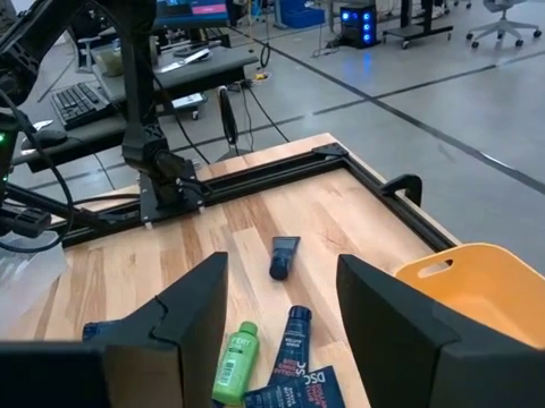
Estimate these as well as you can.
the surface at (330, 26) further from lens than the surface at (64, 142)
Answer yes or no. Yes.
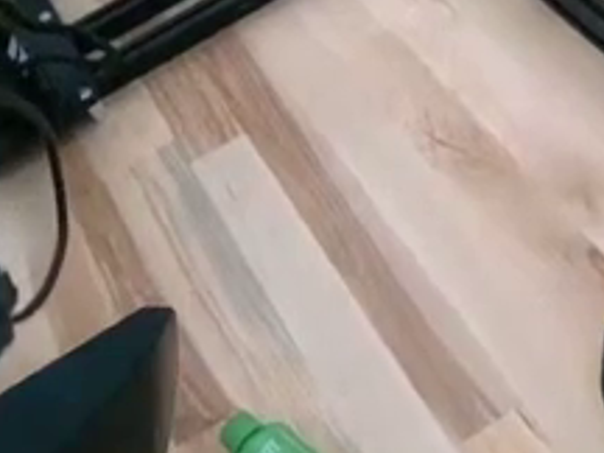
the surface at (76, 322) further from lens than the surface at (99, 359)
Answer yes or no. Yes.
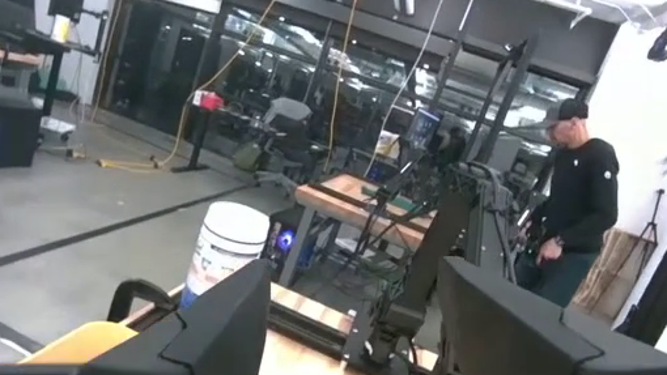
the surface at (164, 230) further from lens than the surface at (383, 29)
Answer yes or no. No.
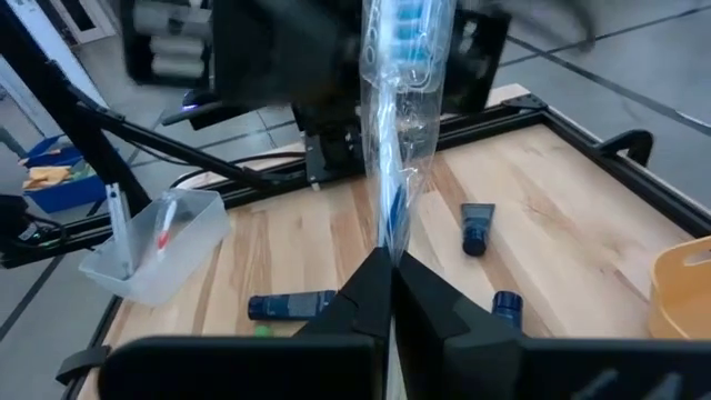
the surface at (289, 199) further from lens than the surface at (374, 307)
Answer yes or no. Yes.
